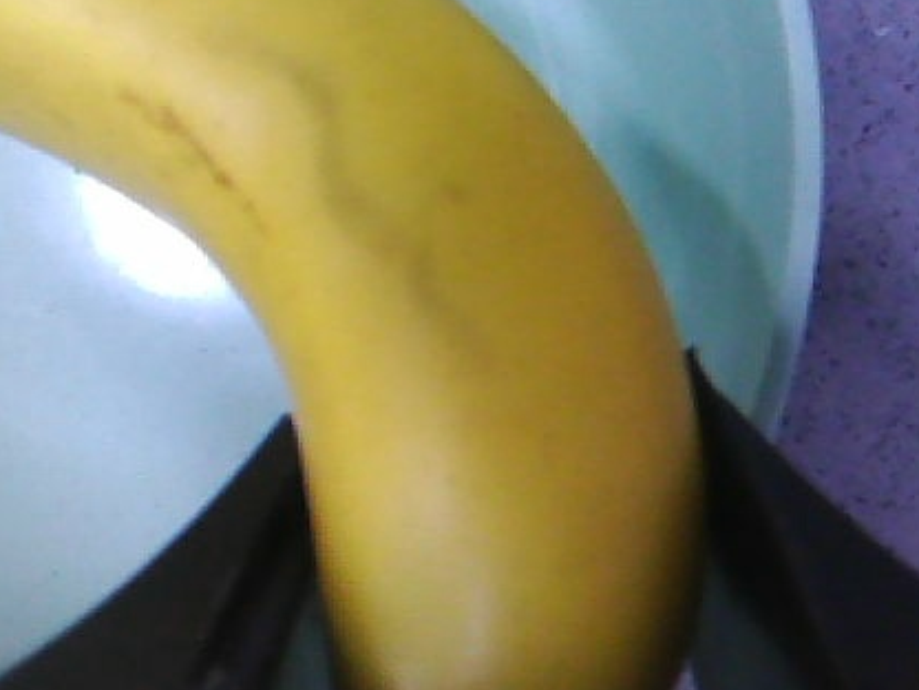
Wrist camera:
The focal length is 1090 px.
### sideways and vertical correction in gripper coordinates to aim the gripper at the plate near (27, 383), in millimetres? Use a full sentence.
The gripper should go 92 mm to the left and 39 mm down.

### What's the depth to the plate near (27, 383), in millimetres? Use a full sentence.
The distance from the camera to the plate is 211 mm.

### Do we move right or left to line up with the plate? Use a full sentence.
To bring the tool in line with the plate, nudge it left.

